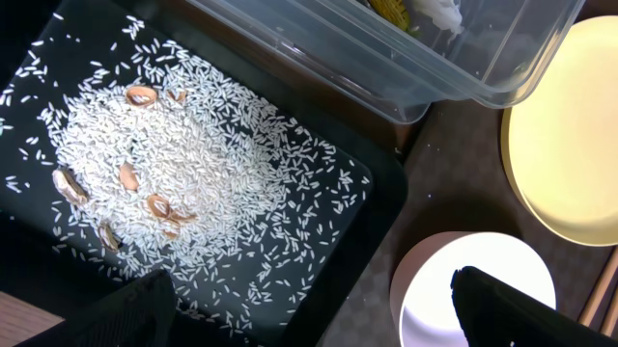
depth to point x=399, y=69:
16.8 cm
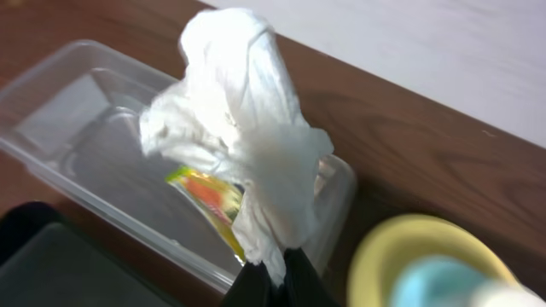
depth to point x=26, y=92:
26.6 cm
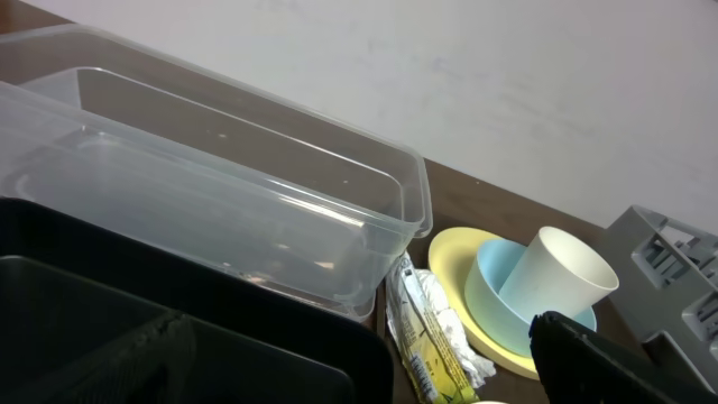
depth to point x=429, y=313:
27.1 cm
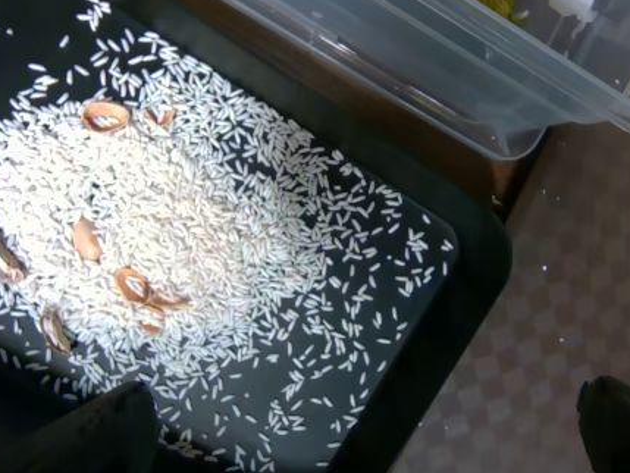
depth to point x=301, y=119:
22.8 cm
